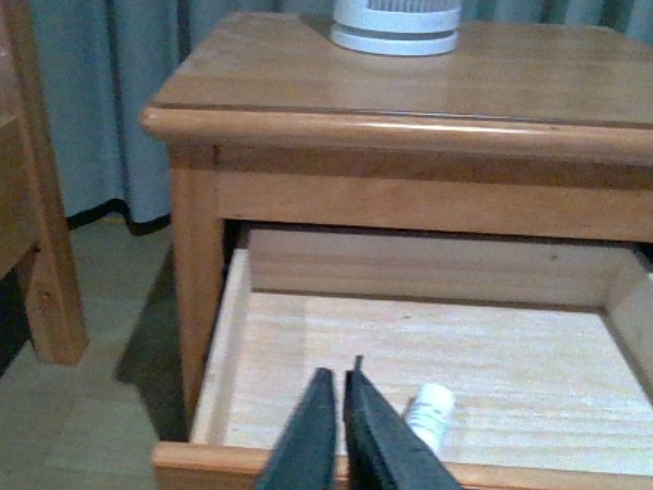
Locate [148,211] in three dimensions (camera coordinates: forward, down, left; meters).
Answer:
(1.172, -0.067, 0.356)

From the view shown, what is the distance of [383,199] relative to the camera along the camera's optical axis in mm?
471

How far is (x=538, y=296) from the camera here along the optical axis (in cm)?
54.4

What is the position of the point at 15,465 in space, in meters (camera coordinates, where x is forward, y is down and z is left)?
(0.682, 0.267, 0.376)

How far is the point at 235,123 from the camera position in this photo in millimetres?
425

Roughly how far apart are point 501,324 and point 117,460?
48.6 centimetres

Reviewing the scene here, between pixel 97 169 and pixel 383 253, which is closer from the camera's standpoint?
pixel 383 253

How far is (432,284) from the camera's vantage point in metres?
0.54

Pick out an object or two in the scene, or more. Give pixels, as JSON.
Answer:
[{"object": "nightstand", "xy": [549, 66]}]

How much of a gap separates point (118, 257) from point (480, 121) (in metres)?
0.84

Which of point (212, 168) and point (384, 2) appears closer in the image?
point (212, 168)

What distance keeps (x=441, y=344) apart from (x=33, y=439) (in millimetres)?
540

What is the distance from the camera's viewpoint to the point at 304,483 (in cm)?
7.1

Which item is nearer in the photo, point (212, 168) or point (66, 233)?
point (212, 168)

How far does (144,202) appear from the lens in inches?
45.66

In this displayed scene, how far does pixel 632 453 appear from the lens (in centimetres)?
40.6

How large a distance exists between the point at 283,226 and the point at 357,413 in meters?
0.43

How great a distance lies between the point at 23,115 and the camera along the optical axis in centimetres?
67.7
